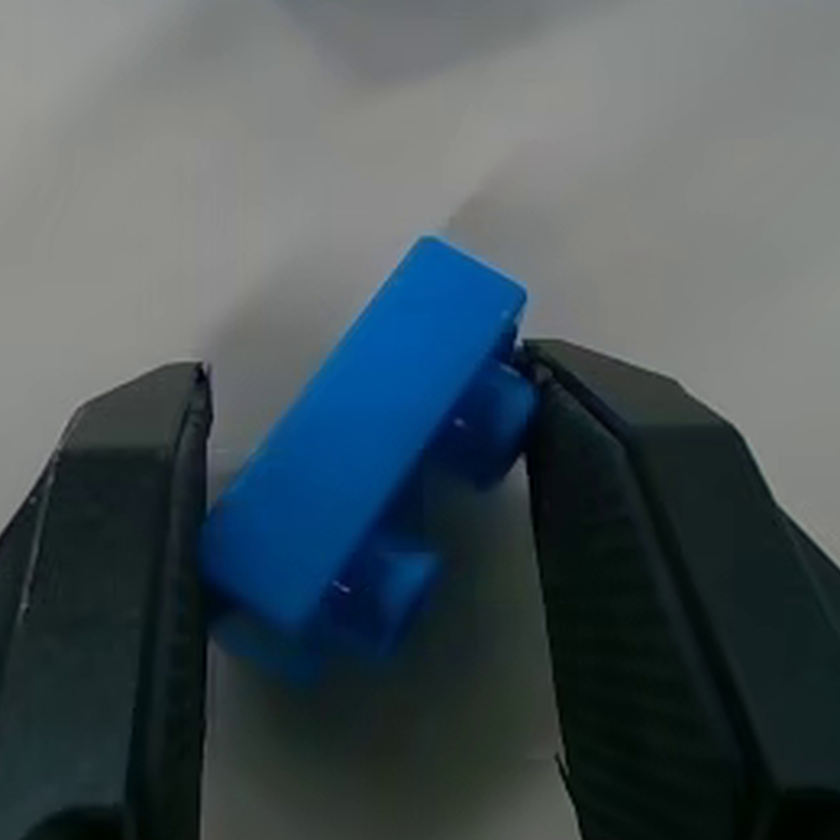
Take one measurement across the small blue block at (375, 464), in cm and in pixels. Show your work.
True size ~ 3.5 cm
Edges: (253, 654), (500, 272)
Size in pixels = sqrt((500 - 253)**2 + (654 - 272)**2) = 455 px
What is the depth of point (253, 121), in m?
0.131
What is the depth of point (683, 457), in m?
0.075
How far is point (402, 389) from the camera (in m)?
0.095
